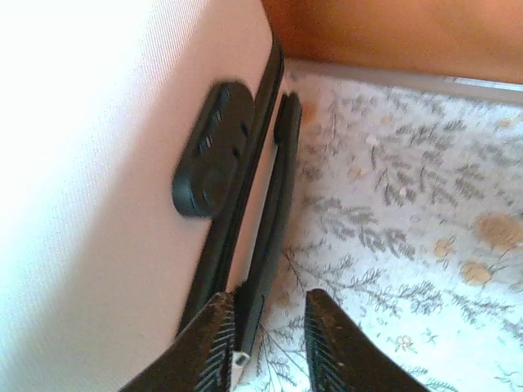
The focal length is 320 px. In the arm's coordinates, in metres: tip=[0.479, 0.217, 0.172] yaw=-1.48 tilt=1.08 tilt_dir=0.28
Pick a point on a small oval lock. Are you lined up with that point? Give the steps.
Small oval lock: pixel (211, 150)
Where the gripper would land if it went straight down: (347, 361)
Offset right in the image ≈ -0.031 m
Offset up in the image ≈ 0.079 m
Image right, in the arm's axes = (cos(yaw), sin(yaw)) = (cos(-1.48), sin(-1.48)) = (0.091, -0.996)
Image up, in the arm's axes = (-sin(yaw), cos(yaw)) = (0.996, 0.091)
Move = offset right · image right + offset up · image up = -0.031 · (0.091, -0.996) + 0.079 · (0.996, 0.091) = (0.076, 0.038) m
Target = tip + move = (0.479, 0.217) + (0.076, 0.038) = (0.555, 0.255) m
Distance to move = √(0.076² + 0.038²) = 0.085 m
Lined up (within 0.02 m)? 0.085 ≥ 0.02, so no
